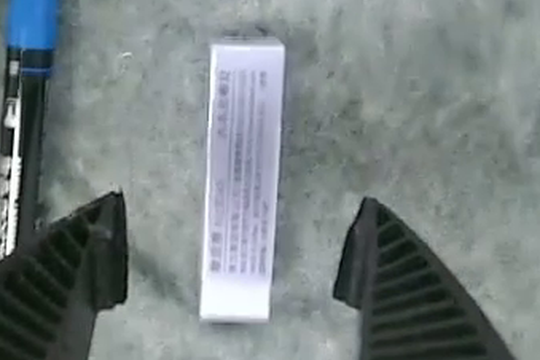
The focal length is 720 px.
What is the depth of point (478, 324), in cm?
9.7
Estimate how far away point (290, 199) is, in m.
0.165
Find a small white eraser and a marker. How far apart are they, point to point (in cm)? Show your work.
Small white eraser: pixel (241, 180), depth: about 15.3 cm
Marker: pixel (26, 104), depth: about 15.5 cm
Difference in the image plane: about 4.9 cm
Depth difference = 15.5 - 15.3 = 0.2 cm
Straight-line distance = sqrt(difference in the image plane^2 + depth difference^2) = sqrt(4.9^2 + 0.2^2) = 4.9 cm
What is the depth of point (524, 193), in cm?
16.3
